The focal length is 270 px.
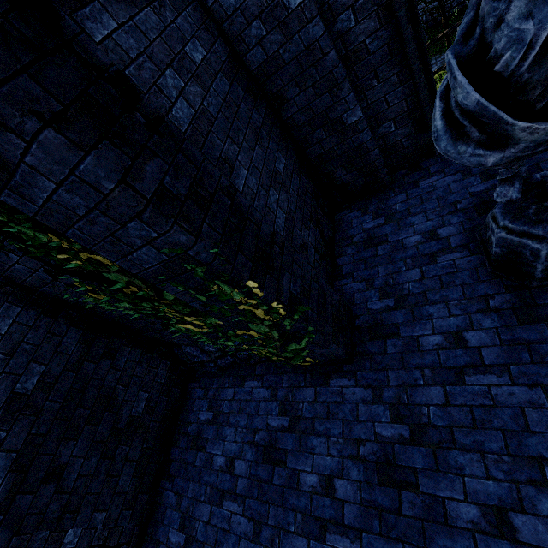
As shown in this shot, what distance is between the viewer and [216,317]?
282 cm

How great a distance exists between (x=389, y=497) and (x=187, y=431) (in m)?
3.30

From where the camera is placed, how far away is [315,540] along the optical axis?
281 centimetres

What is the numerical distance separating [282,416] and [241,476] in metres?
0.94

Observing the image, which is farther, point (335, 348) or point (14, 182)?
point (335, 348)

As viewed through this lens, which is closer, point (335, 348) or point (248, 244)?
point (248, 244)

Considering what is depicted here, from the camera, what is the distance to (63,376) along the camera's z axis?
3.75 m

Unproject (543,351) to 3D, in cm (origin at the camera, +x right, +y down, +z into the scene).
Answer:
(247, 71, 252)

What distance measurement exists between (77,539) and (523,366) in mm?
5494

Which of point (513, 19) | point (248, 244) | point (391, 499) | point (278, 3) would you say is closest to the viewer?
point (513, 19)

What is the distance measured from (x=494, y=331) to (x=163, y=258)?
10.7 ft

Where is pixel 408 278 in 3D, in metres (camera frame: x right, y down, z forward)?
(1.80, 0.06, 3.67)

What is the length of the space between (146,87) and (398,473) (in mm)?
4166

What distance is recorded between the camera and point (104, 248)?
2.01 metres

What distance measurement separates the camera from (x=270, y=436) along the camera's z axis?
370 centimetres

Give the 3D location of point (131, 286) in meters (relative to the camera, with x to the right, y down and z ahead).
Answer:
(-1.54, 0.13, 2.96)

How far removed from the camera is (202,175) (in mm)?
2084

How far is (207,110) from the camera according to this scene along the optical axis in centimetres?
281

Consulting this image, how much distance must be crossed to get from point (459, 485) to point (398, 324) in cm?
161

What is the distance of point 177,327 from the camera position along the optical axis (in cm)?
312

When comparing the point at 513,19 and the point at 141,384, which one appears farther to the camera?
the point at 141,384

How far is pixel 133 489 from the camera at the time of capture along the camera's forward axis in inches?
161

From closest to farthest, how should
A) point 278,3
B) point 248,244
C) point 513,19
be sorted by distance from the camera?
point 513,19, point 248,244, point 278,3
